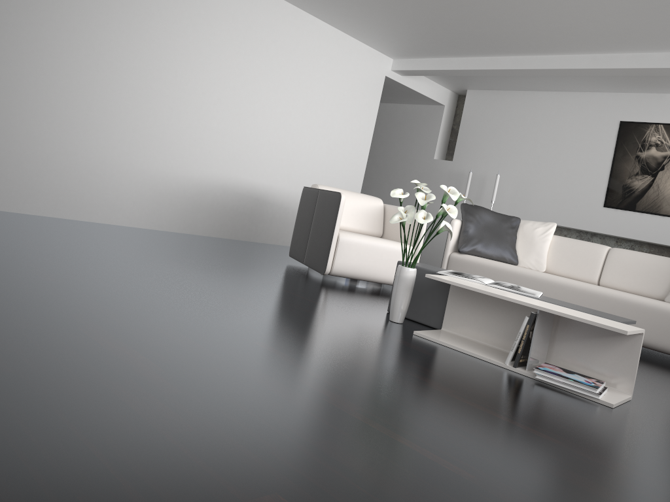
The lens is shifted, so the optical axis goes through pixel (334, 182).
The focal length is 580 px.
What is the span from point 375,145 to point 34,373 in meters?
7.70

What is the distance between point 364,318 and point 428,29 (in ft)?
12.0

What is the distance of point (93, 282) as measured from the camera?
2.59 meters

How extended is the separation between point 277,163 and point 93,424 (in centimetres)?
493

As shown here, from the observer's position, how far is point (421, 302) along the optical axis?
332cm

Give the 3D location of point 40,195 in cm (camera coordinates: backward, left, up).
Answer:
(-445, 228, -10)

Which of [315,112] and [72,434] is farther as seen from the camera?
[315,112]

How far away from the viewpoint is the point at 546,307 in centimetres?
258

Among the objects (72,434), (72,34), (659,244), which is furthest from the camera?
(659,244)

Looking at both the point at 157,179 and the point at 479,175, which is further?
the point at 479,175

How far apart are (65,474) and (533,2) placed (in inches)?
182

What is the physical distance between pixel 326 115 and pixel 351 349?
4418 millimetres

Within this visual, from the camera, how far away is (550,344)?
9.13ft

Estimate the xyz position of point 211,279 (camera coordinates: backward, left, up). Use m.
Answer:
(-3.29, 0.71, -0.56)

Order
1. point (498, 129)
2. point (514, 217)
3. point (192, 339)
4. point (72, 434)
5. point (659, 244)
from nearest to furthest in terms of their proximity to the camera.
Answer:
1. point (72, 434)
2. point (192, 339)
3. point (514, 217)
4. point (659, 244)
5. point (498, 129)

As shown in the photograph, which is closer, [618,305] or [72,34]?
[618,305]

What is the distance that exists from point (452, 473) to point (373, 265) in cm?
288

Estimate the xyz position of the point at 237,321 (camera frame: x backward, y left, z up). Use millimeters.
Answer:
(-2431, 410, -589)

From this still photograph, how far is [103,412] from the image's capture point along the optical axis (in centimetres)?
130

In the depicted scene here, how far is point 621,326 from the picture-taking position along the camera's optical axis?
8.04 feet

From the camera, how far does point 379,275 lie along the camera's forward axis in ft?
14.1

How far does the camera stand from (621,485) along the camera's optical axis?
1.53 m

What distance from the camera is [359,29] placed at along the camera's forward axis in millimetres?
6322
